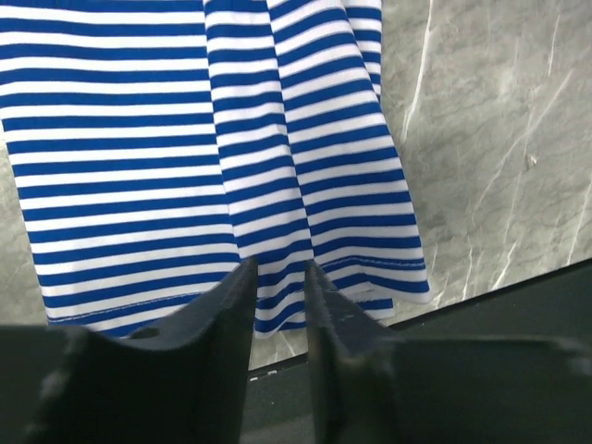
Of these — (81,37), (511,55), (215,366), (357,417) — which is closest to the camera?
(357,417)

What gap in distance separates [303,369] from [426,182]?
0.13 metres

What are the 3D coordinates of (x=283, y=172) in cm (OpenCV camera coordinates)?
(-0.5, -2.3, 16.1)

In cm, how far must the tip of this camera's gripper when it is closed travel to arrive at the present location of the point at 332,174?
4.7

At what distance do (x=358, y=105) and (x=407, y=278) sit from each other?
0.07m

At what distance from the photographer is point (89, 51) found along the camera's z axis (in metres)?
0.15

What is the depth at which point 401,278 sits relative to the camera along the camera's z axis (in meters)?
0.16

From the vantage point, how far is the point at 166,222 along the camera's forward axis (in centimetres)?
17.3

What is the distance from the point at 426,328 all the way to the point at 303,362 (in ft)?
0.26

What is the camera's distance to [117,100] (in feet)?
0.53

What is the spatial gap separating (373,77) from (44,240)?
6.68 inches

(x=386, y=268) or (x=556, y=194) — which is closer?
(x=386, y=268)

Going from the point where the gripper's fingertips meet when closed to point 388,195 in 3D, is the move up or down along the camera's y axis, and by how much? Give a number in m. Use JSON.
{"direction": "up", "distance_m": 0.030}

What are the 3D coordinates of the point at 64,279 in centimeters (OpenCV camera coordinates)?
(-10.3, 2.5, 16.0)

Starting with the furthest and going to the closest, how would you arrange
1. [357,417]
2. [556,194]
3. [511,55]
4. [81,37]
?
[556,194] → [511,55] → [81,37] → [357,417]

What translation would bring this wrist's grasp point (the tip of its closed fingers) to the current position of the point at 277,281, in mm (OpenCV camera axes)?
(-2, 9, 22)

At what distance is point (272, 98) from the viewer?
15.8 centimetres

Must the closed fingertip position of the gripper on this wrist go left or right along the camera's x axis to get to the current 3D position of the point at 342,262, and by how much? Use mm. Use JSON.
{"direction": "right", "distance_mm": 28}

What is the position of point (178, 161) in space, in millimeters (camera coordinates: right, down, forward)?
(-55, -30, 170)

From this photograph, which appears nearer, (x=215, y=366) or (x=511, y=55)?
(x=215, y=366)

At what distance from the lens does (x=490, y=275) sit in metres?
0.22

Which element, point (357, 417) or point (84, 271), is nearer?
point (357, 417)

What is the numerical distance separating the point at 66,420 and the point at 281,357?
184 millimetres

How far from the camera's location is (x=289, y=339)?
0.680 ft

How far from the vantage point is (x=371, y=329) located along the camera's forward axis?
0.08m

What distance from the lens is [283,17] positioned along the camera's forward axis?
15.1 cm

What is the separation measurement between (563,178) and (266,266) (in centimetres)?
18.9
